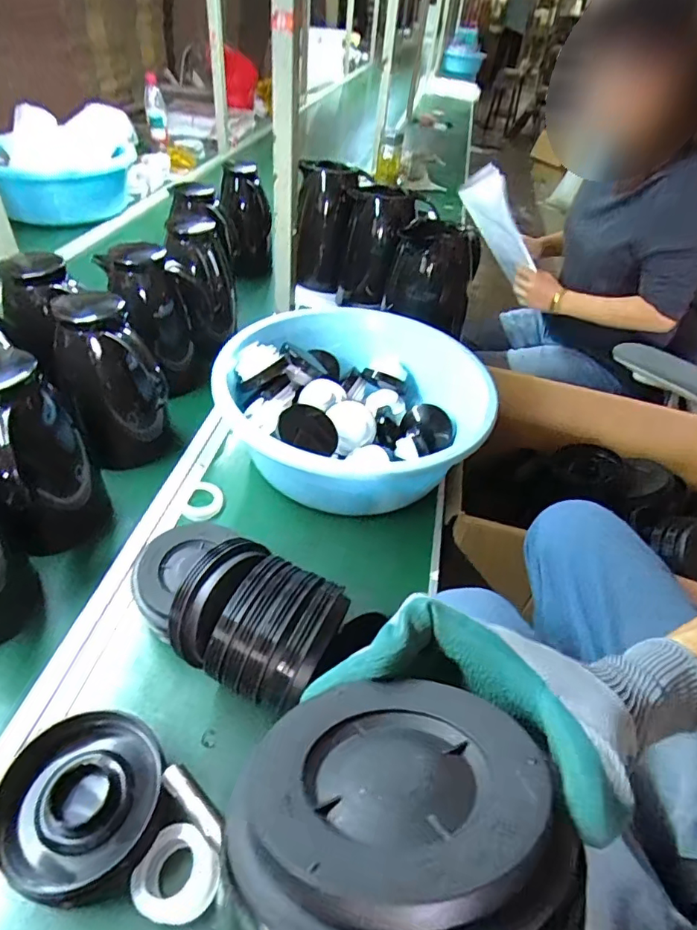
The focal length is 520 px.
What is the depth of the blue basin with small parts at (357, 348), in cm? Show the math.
Edges: (213, 403), (497, 403)
Real span ≈ 40.5 cm
Apparent span = 497 - 213 = 284 px
Distance from the camera = focal length · real span / apparent span = 520 · 40.5 / 284 = 74.2 cm
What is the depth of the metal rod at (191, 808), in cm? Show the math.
Edges: (165, 769), (222, 840)
Real span ≈ 6.9 cm
Apparent span = √((222 - 165)² + (840 - 769)²) = 91 px
Distance from the camera = focal length · real span / apparent span = 520 · 6.9 / 91 = 39.4 cm
